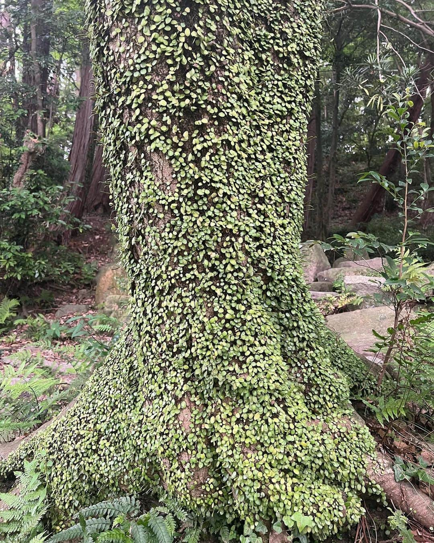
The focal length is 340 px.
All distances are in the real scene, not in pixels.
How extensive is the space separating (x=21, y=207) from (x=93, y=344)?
4672 millimetres

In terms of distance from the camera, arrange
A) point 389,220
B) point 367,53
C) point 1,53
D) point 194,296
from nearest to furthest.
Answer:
1. point 194,296
2. point 1,53
3. point 367,53
4. point 389,220

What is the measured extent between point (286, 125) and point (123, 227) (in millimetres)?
1277

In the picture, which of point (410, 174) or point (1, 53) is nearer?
point (1, 53)

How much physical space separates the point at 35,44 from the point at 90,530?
931cm

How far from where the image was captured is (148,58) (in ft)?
6.20

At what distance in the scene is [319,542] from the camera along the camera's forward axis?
181cm

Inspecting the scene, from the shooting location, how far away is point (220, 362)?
193 cm

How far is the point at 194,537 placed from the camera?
1.88 metres

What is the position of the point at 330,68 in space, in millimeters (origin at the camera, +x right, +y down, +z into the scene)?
(4053, -7251, 12008)

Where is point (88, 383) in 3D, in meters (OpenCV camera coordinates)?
(-1.04, 0.91, 2.72)

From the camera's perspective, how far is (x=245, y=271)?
2006 millimetres

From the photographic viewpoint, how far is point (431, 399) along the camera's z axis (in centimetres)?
212

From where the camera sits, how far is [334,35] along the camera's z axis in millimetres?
9984

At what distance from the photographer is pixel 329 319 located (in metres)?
4.53

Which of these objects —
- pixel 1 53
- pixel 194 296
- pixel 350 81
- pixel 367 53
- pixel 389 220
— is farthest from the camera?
pixel 389 220

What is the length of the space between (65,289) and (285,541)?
8027 millimetres

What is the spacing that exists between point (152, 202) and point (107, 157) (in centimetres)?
53

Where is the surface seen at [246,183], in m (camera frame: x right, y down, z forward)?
(0.18, -0.53, 2.04)

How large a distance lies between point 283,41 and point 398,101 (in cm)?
85

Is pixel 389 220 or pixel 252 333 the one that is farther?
pixel 389 220

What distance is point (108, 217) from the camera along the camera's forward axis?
11680 mm

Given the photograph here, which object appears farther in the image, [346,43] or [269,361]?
[346,43]
